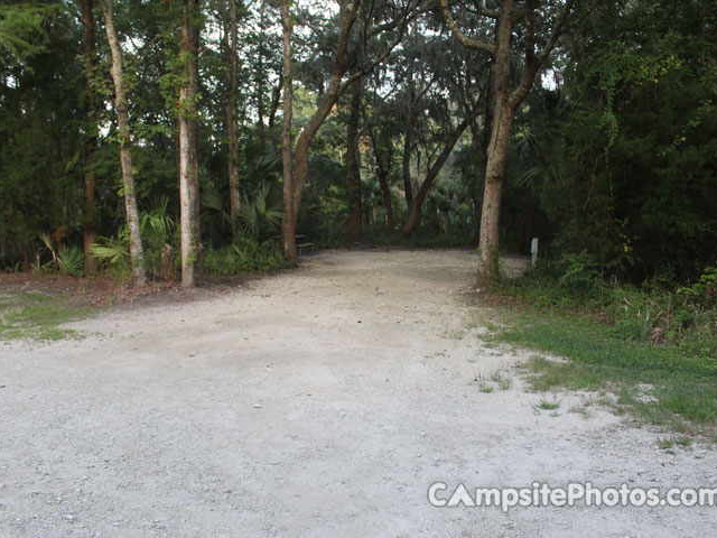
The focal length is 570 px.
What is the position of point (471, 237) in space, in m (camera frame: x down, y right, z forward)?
(-1.17, 4.13, 20.83)

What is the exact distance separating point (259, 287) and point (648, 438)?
8022mm

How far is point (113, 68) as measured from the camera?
9.33 metres

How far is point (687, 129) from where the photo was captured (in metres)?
7.48

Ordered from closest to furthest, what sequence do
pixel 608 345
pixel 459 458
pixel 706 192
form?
pixel 459 458 < pixel 608 345 < pixel 706 192

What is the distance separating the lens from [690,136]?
24.7ft

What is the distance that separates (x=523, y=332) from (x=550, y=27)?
783 centimetres

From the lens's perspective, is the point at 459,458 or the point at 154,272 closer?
the point at 459,458

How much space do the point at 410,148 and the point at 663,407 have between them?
18.0 metres

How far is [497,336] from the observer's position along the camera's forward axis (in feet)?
22.1

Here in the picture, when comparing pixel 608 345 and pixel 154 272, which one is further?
pixel 154 272

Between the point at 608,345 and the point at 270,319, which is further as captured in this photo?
the point at 270,319

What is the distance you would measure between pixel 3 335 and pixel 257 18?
1568 centimetres

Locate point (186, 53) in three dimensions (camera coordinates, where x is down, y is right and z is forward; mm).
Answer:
(-3524, -2811, 9175)

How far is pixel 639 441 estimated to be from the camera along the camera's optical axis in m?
3.68

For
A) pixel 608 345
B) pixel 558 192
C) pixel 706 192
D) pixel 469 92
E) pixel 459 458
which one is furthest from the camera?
pixel 469 92

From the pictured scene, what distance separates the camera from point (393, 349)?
627cm

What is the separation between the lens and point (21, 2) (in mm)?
10358

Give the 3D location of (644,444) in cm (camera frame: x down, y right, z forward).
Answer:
(111, 181, 362)

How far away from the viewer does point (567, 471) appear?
10.7ft

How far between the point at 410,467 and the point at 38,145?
11465mm

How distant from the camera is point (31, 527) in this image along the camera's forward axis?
2.66 meters

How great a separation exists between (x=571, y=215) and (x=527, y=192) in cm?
836
